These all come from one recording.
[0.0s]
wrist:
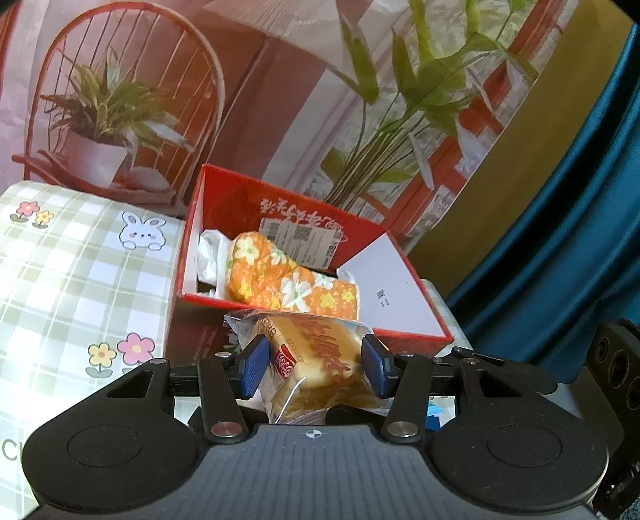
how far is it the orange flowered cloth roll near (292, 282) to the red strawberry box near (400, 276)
In the real scene, the orange flowered cloth roll near (292, 282) and the red strawberry box near (400, 276) are separated by 6.3 inches, point to point.
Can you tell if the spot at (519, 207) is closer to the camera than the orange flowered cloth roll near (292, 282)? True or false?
false
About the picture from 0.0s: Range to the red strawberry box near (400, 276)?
The red strawberry box near (400, 276) sits 16.6 inches from the camera.
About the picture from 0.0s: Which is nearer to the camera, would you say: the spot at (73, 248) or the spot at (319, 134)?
Between the spot at (73, 248) and the spot at (319, 134), the one more in the foreground is the spot at (73, 248).
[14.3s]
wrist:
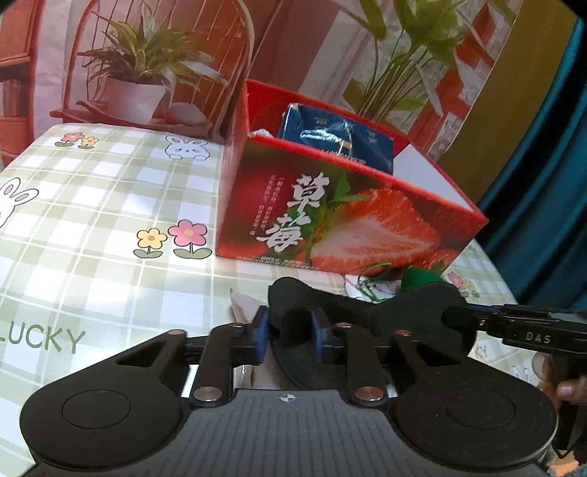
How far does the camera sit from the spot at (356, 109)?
The estimated depth of the spot at (356, 109) from the camera is 21.4 inches.
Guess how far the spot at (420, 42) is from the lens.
The depth of the spot at (420, 42) is 15.9 inches.
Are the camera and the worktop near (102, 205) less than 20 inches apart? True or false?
true
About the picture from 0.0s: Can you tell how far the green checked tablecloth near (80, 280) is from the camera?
The green checked tablecloth near (80, 280) has a depth from the camera of 10.8 inches.
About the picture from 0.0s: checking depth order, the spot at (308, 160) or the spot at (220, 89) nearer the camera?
Of the spot at (308, 160) and the spot at (220, 89), nearest the camera position is the spot at (220, 89).
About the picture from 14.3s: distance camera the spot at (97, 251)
The camera depth at the spot at (97, 251) is 8.5 inches.
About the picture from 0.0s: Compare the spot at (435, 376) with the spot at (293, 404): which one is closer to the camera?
Between the spot at (293, 404) and the spot at (435, 376), the nearer to the camera turns out to be the spot at (435, 376).
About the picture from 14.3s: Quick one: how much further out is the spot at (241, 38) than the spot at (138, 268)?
Behind the spot at (138, 268), at a greater camera distance, sits the spot at (241, 38), by 6.4 inches.
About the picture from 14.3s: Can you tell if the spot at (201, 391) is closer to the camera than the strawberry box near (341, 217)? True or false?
true
